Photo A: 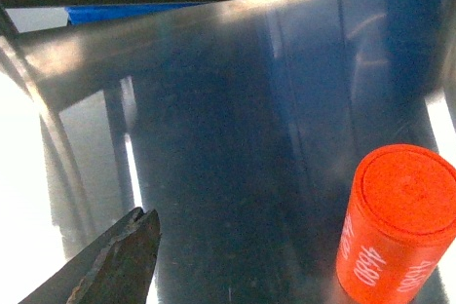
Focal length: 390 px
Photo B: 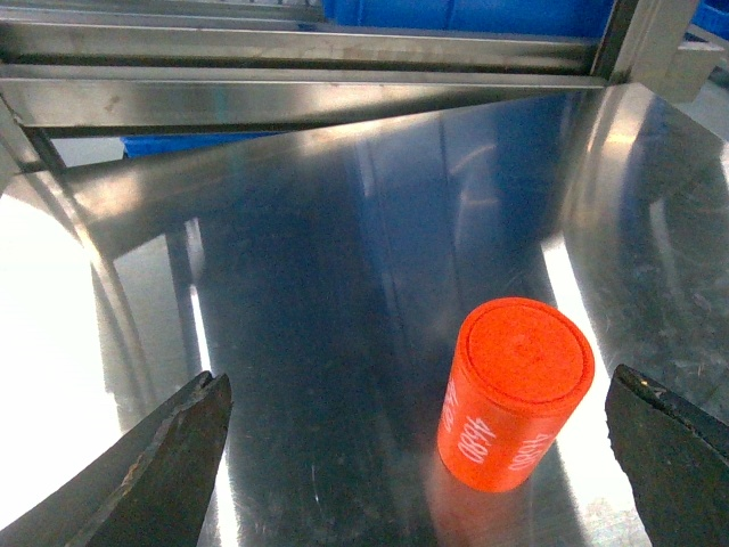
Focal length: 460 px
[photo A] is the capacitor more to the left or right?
Right.
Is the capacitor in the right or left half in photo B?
Right.
